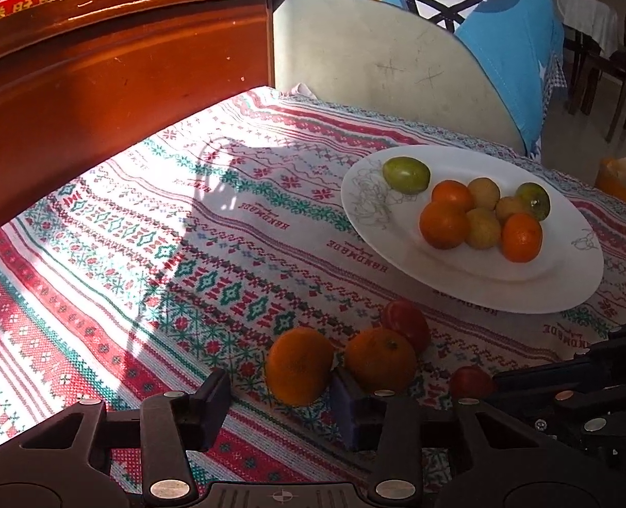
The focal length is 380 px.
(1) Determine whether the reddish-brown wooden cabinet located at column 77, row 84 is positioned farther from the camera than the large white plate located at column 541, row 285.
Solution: Yes
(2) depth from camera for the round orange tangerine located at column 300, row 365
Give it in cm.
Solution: 14.1 cm
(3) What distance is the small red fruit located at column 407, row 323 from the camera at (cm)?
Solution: 17.1 cm
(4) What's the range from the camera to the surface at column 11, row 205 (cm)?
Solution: 23.1 cm
